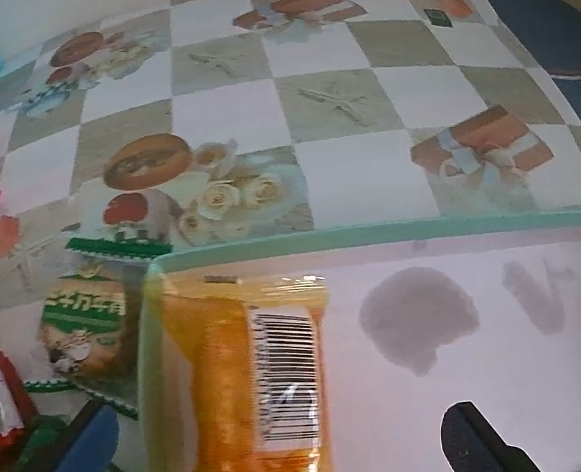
(1) I want to know how far the orange packet at (250, 413) is from the camera.
Solution: 108 millimeters
(2) Find the depth of the tray at (396, 231).
Solution: 160 millimeters
(3) Does the surface at (320, 436) fall at a range of less than 200 millimeters from the camera?
Solution: Yes
(4) Can you tell me which is farther away, the surface at (345, 333) or the surface at (516, 202)?
Solution: The surface at (516, 202)
(5) Quick one: depth of the surface at (292, 414)?
Solution: 113 millimeters
(6) Depth of the surface at (402, 2) from the viewer?
Solution: 284 millimeters
(7) Tell me the distance between the camera and the surface at (341, 369).
Solution: 156 millimeters
(8) Given 500 millimeters, is the surface at (27, 208) nearer the camera than that?
Solution: Yes
